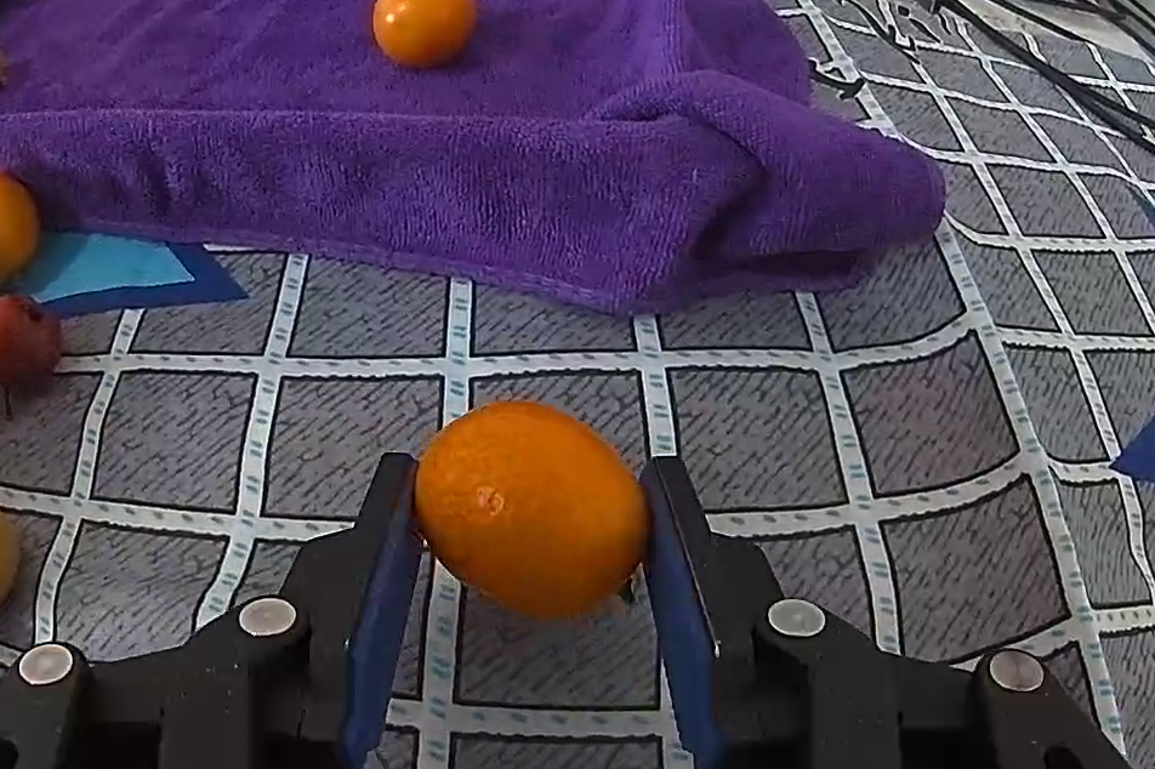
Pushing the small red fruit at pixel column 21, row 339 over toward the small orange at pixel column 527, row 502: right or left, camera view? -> Right
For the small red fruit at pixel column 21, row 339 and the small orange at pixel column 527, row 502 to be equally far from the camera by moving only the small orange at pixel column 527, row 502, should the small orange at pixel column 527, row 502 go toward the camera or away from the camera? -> Away from the camera
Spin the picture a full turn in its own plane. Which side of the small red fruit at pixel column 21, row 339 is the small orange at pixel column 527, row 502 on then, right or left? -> Right
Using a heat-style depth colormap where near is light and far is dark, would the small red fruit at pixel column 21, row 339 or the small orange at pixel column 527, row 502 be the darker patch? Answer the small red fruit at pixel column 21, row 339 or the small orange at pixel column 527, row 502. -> The small red fruit
